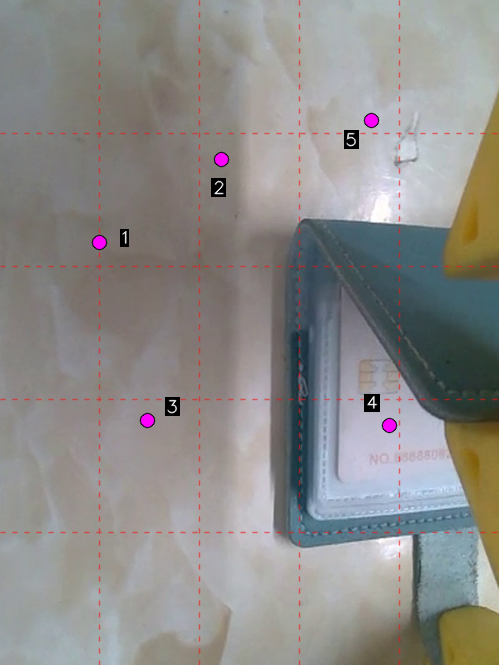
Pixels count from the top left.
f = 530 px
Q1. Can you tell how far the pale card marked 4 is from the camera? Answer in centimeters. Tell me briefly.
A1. Maybe 14.0 cm.

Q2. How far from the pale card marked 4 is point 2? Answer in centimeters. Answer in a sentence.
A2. They're about 8.1 cm apart.

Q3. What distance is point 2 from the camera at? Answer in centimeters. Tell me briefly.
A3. 13.4 cm, roughly.

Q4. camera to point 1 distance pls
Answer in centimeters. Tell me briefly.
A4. Somewhere near 12.7 cm.

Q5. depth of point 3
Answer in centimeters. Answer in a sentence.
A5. I'd say 13.2 cm.

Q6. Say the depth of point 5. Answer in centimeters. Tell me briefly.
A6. About 14.5 cm.

